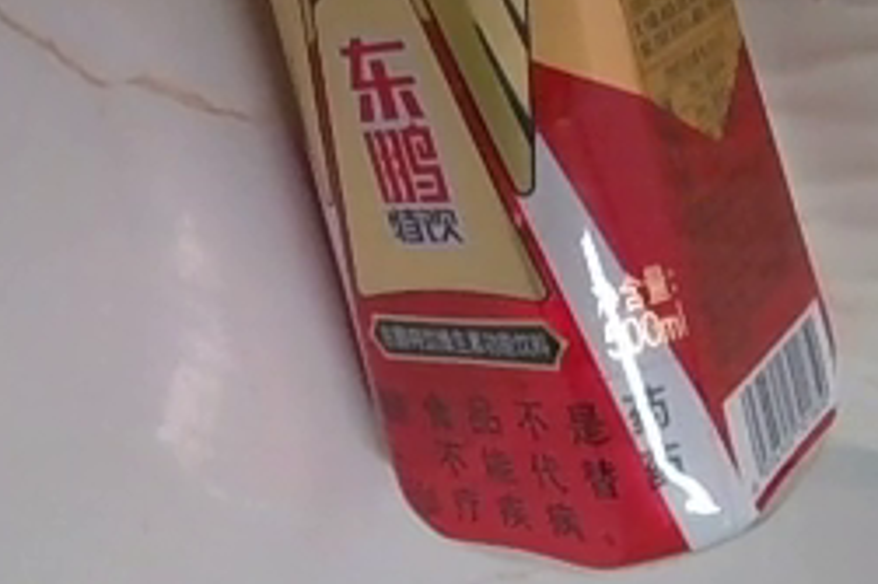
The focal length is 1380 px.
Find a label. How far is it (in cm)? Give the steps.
Pixel: (596, 340)
Opposite edges: (315, 178), (741, 54)
Apparent span = sqrt((741 - 315)^2 + (178 - 54)^2) = 444 px
Actual span ≈ 6.7 cm
Distance from the camera = focal length * actual span / apparent span = 1380 * 6.7 / 444 = 20.8 cm
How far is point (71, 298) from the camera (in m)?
0.202
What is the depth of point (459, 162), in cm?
19.5
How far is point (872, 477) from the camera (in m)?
0.377
